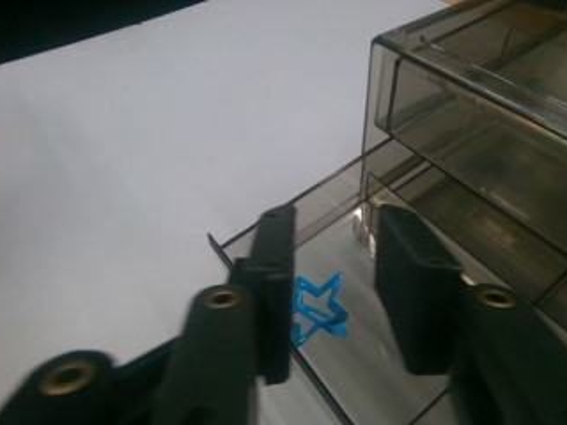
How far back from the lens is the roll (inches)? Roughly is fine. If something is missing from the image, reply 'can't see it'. can't see it
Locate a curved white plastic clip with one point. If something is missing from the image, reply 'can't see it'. can't see it
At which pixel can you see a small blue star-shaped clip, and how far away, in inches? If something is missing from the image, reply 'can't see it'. (319,310), 7 in
